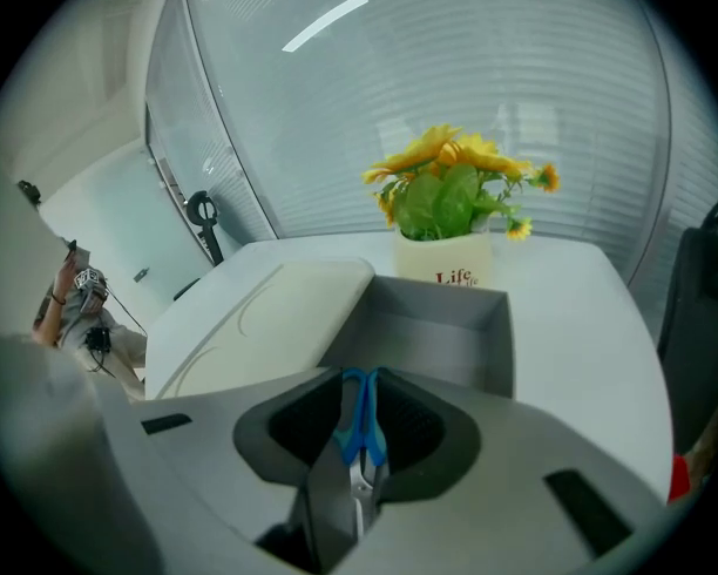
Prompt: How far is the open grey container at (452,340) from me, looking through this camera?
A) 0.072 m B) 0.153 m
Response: B

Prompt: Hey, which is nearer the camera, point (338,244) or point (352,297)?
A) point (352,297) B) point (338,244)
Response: A

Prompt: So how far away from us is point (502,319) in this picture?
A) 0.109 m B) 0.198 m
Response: A

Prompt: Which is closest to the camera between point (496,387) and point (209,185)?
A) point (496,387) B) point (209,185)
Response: A

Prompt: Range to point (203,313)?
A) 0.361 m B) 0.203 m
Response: A

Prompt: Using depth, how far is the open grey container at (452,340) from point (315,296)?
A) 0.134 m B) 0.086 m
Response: A

